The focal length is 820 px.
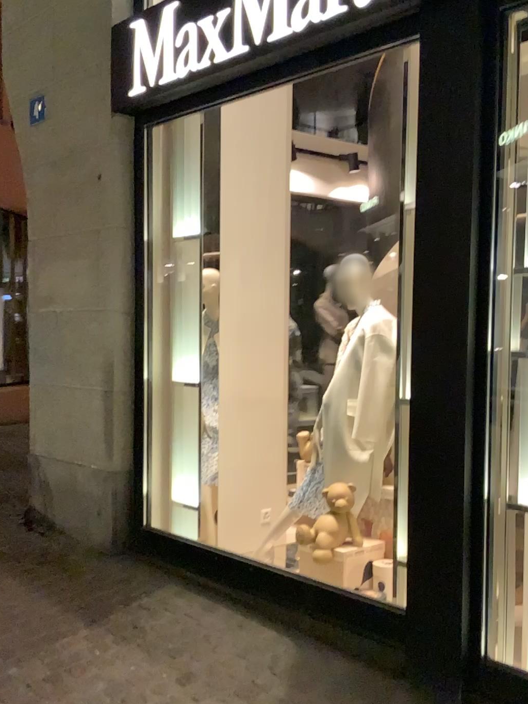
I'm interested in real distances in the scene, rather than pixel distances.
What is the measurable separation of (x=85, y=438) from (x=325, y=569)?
57.9 inches

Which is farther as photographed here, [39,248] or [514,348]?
[39,248]

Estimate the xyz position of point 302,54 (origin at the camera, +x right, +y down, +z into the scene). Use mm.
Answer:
(159, -1235, 3462)

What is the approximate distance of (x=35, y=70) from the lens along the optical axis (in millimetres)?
4535

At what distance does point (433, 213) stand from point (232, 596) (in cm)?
204

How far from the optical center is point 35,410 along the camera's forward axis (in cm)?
449

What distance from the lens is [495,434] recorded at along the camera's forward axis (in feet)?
9.89

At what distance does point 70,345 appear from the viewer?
174 inches

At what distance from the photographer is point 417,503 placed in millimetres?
2914

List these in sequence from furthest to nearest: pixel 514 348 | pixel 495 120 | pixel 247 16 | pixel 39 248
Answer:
pixel 39 248
pixel 247 16
pixel 514 348
pixel 495 120

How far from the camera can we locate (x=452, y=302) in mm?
2894

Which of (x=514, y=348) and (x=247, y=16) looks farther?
(x=247, y=16)

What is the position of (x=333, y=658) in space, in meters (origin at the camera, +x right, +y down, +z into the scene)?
(0.28, 1.22, 3.25)

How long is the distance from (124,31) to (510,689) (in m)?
3.57

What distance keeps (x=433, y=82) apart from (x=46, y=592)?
2.79m

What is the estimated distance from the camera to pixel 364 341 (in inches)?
162

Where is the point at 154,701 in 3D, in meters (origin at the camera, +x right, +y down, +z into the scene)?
(-0.38, 1.22, 2.83)

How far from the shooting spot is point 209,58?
3749 mm

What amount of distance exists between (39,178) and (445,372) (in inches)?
104

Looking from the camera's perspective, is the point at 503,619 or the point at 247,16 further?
the point at 247,16

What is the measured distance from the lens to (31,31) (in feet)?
15.0

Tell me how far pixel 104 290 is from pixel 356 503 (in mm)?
1751

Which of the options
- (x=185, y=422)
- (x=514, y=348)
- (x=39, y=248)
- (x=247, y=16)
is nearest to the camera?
(x=514, y=348)
